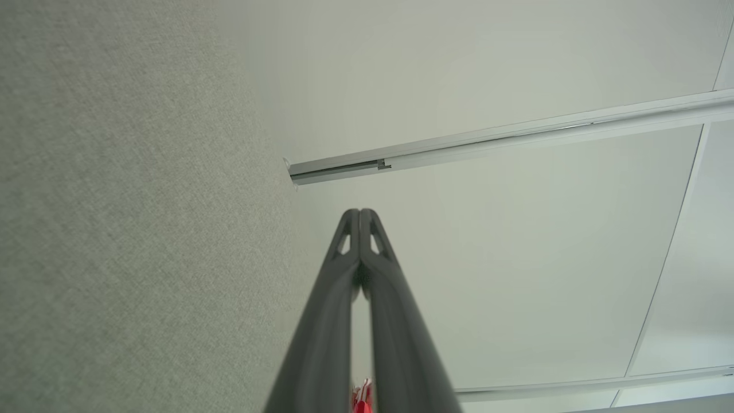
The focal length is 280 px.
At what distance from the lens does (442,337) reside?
103.8 cm

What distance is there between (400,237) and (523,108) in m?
0.46

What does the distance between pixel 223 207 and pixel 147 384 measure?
5.46 inches

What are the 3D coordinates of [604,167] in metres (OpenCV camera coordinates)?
(0.612, -0.075, 0.699)

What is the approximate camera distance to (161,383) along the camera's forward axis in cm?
16.7

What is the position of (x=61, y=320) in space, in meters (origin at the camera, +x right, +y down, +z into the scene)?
(-0.144, 0.059, 0.124)

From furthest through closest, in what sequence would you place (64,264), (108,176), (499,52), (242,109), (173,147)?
1. (499,52)
2. (242,109)
3. (173,147)
4. (108,176)
5. (64,264)

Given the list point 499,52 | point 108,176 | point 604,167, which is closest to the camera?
point 108,176

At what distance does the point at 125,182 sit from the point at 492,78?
26.71 inches

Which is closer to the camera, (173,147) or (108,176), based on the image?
(108,176)

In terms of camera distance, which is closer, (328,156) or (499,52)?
(499,52)

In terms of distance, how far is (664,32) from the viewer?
21.48 inches

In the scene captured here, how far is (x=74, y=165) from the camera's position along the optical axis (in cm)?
14.1

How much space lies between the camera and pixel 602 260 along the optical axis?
833 millimetres

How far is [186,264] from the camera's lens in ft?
0.66

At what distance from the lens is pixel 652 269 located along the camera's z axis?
834mm

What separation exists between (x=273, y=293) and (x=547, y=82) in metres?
0.70

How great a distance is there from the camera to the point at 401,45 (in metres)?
0.60

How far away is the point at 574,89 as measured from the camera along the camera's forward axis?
0.62m

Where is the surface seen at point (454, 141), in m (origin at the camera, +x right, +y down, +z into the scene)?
(0.221, -0.139, 0.696)

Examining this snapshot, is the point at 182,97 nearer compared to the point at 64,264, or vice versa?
the point at 64,264

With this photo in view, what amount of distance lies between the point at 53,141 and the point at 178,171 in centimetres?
7.7

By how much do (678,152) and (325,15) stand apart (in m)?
0.92
